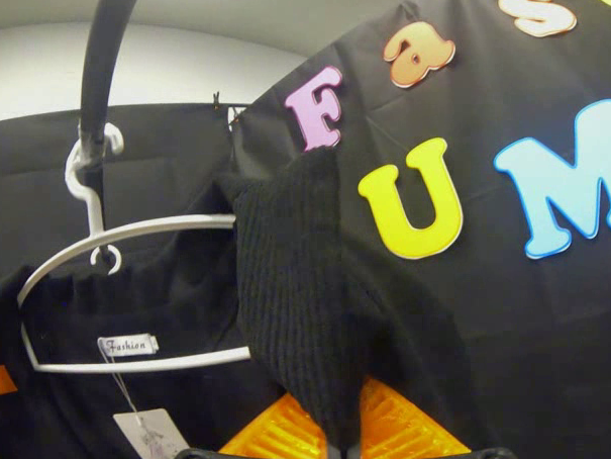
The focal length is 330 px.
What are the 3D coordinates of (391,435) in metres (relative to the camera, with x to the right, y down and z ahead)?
(0.026, 0.078, 0.085)

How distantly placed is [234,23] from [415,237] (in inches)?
103.72

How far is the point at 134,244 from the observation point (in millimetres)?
1151

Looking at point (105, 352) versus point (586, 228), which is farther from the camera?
point (586, 228)

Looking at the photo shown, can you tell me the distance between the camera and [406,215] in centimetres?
83.4

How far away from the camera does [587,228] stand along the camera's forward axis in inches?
18.39

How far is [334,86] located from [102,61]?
111.7cm

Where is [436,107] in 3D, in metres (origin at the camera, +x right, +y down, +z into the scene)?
(0.347, -0.378, 0.768)

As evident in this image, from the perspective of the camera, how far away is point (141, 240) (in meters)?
1.173

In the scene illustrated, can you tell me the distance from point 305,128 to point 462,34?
70.4cm

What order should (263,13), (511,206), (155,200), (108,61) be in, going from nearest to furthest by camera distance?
(108,61) < (511,206) < (155,200) < (263,13)

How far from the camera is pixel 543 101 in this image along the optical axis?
1.744 ft

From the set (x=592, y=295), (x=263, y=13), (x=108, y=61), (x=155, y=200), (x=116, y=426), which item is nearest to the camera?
(x=108, y=61)

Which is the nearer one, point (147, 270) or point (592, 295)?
point (147, 270)

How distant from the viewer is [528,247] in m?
0.570

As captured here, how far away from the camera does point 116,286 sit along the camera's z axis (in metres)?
0.196

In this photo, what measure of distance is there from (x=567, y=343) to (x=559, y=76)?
68.7 centimetres

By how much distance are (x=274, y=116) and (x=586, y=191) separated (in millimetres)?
1255

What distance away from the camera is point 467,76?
2.273ft

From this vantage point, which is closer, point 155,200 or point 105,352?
point 105,352

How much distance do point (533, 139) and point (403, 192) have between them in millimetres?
386

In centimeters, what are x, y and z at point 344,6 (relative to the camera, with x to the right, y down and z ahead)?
(27.4, -224.8, 222.0)

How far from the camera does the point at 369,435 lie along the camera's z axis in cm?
8.7
